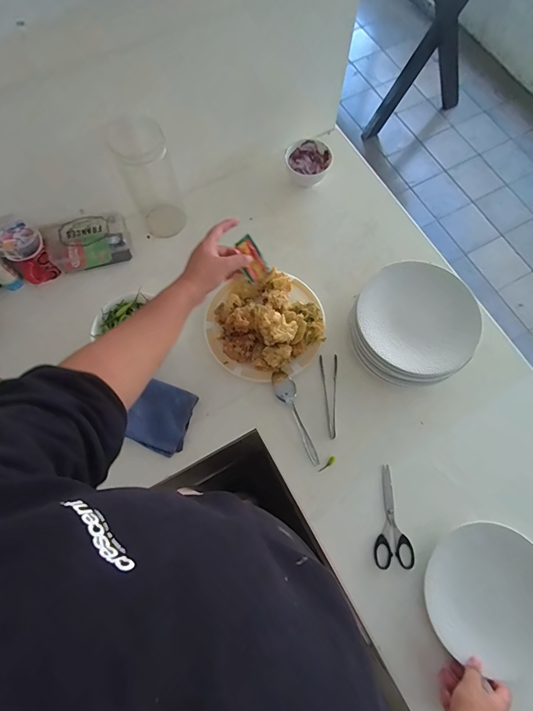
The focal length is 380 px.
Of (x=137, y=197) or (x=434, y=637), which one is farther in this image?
(x=137, y=197)

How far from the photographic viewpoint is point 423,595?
59.2 cm

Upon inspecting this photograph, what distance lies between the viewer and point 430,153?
203.9 cm

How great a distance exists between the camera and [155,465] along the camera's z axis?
2.140 feet

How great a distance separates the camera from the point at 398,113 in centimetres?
212.7

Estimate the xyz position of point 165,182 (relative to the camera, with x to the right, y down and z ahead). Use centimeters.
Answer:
(-20.8, -35.5, 78.6)

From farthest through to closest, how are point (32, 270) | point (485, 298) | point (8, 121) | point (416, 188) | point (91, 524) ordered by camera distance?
1. point (416, 188)
2. point (485, 298)
3. point (32, 270)
4. point (8, 121)
5. point (91, 524)

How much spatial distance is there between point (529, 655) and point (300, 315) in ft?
2.032

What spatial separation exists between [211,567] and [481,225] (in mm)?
2028

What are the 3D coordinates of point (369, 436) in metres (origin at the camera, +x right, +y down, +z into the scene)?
(0.180, 0.140, 0.667)

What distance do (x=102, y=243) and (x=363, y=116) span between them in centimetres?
231.5

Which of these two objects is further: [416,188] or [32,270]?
[416,188]

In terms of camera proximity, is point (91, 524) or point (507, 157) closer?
point (91, 524)

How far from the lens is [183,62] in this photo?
63.7 cm

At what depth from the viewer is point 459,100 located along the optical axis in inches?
83.55

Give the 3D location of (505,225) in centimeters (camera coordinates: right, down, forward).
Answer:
(113.4, -61.6, 181.6)

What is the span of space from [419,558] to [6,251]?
0.855 metres

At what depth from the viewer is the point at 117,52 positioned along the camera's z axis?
0.551m

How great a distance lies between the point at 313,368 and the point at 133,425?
0.332 meters

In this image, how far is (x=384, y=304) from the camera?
666mm

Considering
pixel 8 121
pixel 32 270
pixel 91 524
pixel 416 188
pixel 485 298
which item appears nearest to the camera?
pixel 91 524

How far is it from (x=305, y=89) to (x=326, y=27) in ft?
0.344

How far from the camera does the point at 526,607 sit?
0.575m
